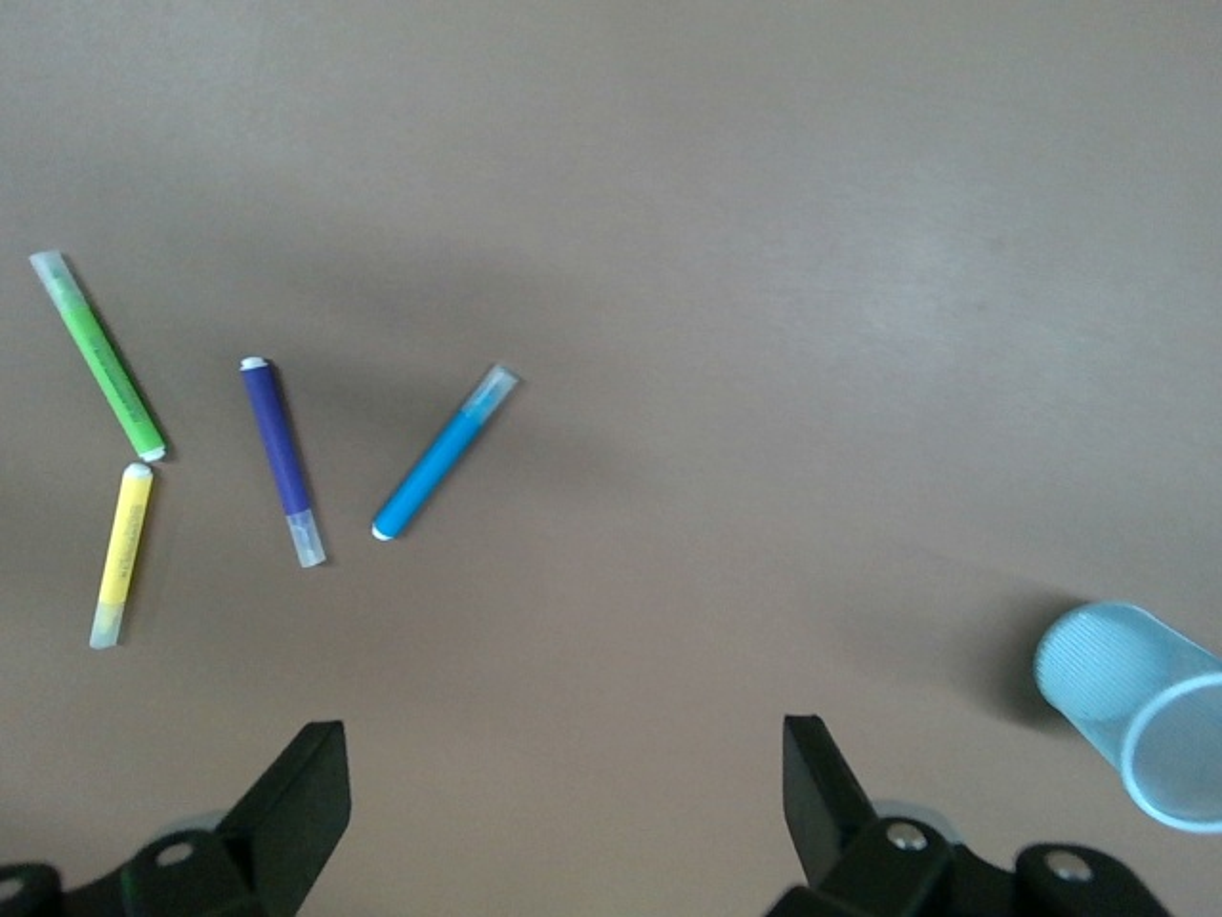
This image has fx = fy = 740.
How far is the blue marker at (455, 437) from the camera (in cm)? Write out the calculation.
Real span ~ 13.1 cm
Edges: (378, 537), (507, 371)
Span in pixels = sqrt((507 - 378)**2 + (537 - 371)**2) = 210 px
Depth = focal length * real span / span in pixels = 740 * 13.1 / 210 = 46.2 cm
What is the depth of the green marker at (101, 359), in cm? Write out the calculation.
Real span ~ 13.4 cm
Edges: (43, 253), (156, 459)
Span in pixels = sqrt((156 - 43)**2 + (459 - 253)**2) = 235 px
Depth = focal length * real span / span in pixels = 740 * 13.4 / 235 = 42.2 cm
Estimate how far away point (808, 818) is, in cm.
13.0
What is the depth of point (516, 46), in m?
0.395
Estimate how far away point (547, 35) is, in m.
0.393
